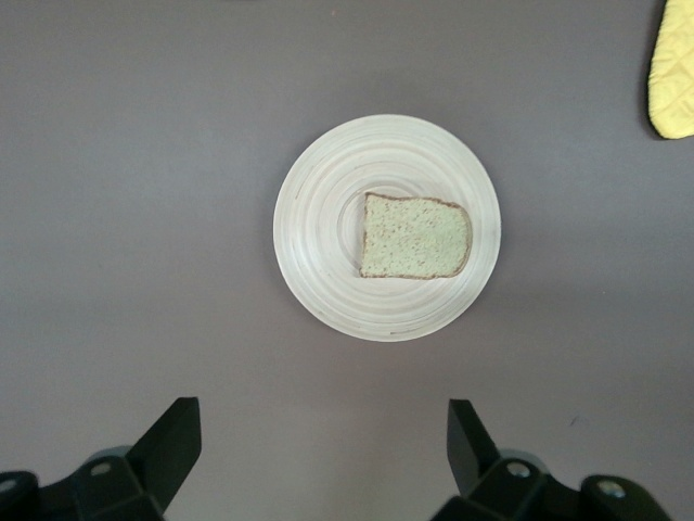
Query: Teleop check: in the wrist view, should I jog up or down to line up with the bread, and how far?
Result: 0.063 m up.
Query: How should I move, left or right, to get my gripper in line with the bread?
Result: Right.
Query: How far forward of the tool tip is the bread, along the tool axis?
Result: 0.410 m.
